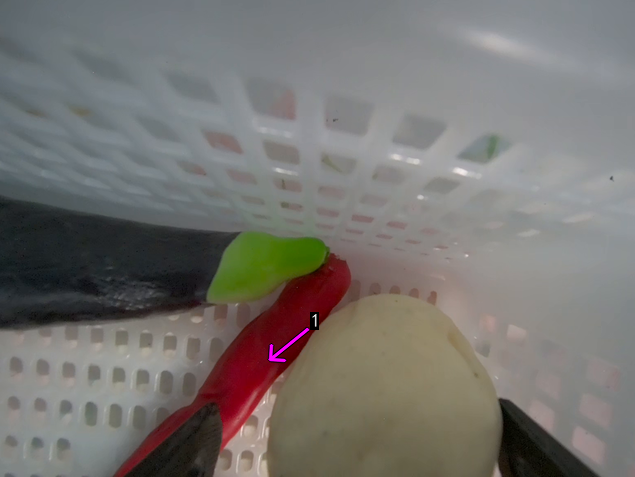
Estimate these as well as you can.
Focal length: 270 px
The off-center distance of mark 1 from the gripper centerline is 3 cm left.
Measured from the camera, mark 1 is 10 cm away.
